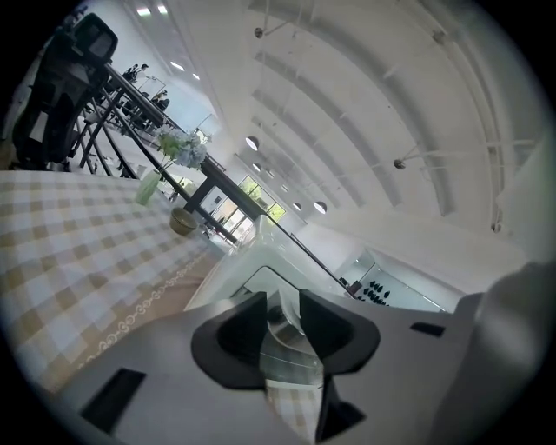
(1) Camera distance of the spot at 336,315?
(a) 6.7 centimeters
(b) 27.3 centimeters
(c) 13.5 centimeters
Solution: (a) 6.7 centimeters
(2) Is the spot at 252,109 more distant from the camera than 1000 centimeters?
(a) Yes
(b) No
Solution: (b) No
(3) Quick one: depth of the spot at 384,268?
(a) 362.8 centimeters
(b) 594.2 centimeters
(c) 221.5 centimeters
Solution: (a) 362.8 centimeters
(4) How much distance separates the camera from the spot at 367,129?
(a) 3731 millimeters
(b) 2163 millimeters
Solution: (b) 2163 millimeters
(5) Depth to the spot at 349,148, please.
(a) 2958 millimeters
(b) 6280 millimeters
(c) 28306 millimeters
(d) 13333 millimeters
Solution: (a) 2958 millimeters
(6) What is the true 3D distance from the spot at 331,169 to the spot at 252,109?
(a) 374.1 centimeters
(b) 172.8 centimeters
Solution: (a) 374.1 centimeters
